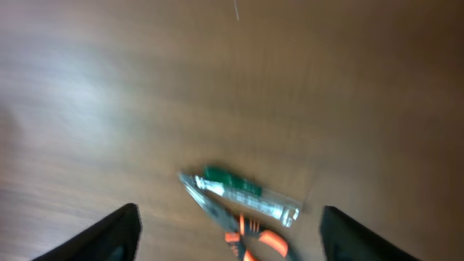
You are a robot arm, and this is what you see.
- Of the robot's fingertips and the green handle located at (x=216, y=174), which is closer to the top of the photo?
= the green handle located at (x=216, y=174)
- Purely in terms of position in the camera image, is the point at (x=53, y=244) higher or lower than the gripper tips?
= lower
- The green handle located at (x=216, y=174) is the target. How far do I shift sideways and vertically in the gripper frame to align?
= 1.7 cm to the left; 9.4 cm down
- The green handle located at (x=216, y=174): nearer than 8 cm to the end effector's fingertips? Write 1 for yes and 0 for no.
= 0
